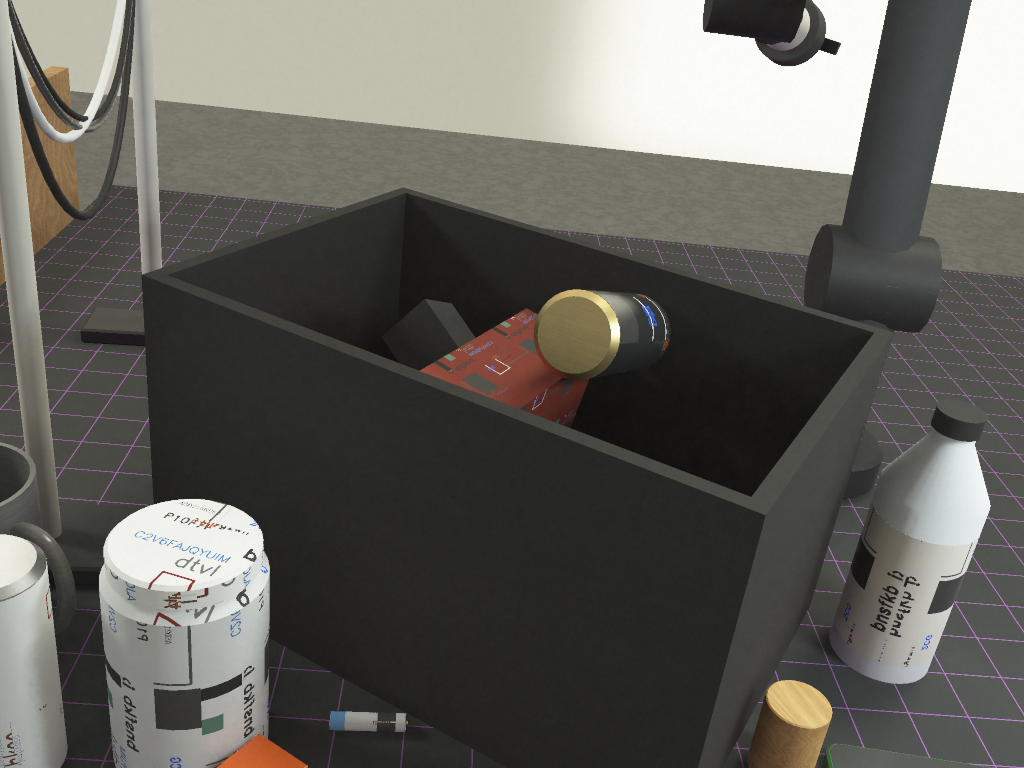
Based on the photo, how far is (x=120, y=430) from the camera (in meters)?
0.868

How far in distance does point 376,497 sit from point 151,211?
0.515m

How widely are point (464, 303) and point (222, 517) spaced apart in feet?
1.059

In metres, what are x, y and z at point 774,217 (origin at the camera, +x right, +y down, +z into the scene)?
(1.090, -0.691, 4.349)

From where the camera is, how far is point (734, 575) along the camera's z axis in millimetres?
474

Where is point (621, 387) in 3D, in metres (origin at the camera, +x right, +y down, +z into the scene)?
(0.080, 0.003, 0.766)

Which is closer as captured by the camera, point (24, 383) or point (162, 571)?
point (162, 571)

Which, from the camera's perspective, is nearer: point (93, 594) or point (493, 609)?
point (493, 609)

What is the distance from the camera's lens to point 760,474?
733mm

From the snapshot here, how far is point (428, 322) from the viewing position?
69.6 centimetres

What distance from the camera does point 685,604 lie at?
19.42 inches

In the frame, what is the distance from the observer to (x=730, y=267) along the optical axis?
1396 millimetres

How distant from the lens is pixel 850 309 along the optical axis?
0.831m

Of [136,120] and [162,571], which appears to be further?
[136,120]

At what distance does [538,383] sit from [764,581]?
0.710ft

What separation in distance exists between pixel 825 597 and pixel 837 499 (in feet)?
0.387

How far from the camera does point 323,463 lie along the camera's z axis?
586 mm
